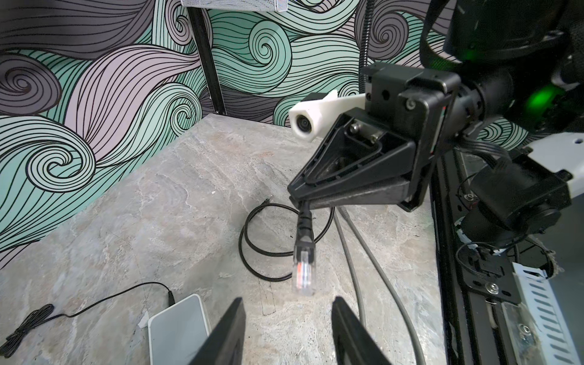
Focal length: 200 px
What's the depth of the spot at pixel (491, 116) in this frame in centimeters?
15.5 centimetres
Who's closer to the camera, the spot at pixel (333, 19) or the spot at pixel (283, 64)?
the spot at pixel (333, 19)
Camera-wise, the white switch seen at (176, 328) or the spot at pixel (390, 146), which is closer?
the spot at pixel (390, 146)
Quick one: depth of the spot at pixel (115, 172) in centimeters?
53.2 centimetres
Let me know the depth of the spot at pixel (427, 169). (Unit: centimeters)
14.6 centimetres
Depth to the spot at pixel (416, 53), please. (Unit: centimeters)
49.1 centimetres
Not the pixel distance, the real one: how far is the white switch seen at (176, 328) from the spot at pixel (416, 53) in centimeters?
69.5 centimetres
